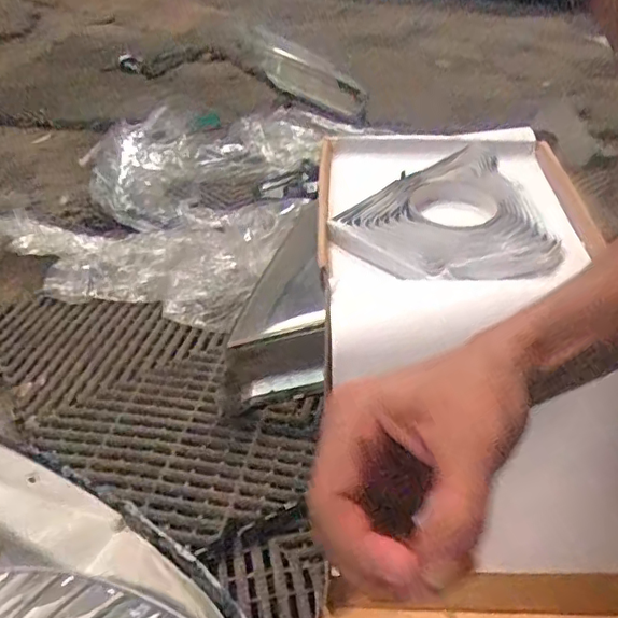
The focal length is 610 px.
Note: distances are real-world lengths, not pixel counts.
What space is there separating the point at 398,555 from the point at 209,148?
2.812 ft

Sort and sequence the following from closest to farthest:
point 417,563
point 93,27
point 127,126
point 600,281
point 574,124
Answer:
point 417,563 < point 600,281 < point 127,126 < point 574,124 < point 93,27

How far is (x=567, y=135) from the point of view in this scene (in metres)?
1.160

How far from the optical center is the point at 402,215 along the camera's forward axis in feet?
1.778

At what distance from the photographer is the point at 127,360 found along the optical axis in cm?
59.1

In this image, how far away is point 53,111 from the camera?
148.5 centimetres

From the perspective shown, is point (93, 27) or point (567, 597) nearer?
point (567, 597)

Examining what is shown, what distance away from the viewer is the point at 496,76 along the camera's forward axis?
1.251 metres

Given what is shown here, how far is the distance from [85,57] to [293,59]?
621 mm

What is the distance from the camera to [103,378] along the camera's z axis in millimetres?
570

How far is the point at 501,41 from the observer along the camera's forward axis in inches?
53.06

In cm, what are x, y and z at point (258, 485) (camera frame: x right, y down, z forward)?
(-3.9, 13.7, 47.3)

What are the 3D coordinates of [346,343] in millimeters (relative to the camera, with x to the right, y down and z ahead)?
(26, 24, 422)

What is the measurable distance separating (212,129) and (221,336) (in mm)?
607

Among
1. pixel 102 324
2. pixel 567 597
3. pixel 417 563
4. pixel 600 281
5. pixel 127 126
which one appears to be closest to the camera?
pixel 417 563

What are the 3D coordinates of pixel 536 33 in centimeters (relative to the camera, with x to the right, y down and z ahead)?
(53.9, -65.1, 144.2)

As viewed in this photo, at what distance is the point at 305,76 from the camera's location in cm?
108.8

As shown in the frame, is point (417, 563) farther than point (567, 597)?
No

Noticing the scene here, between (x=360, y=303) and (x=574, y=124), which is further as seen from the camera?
(x=574, y=124)

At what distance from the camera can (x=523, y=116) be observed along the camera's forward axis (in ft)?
3.956

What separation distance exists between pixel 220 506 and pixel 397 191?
0.319 metres

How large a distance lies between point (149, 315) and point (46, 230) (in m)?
0.198

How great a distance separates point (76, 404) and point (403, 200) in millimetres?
347
